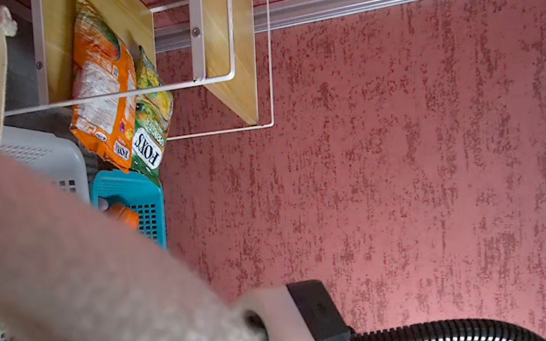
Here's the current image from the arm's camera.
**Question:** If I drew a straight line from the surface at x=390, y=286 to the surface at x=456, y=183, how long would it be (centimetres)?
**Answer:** 20.1 cm.

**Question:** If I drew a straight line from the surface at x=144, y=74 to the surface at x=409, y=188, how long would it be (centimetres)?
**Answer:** 49.3 cm.

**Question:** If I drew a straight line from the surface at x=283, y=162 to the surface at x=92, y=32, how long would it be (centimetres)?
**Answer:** 43.5 cm.

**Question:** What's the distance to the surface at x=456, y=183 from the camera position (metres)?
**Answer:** 0.754 m.

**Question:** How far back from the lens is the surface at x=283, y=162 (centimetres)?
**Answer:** 78.6 cm.

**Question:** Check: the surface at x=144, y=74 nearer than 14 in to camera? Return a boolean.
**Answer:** False

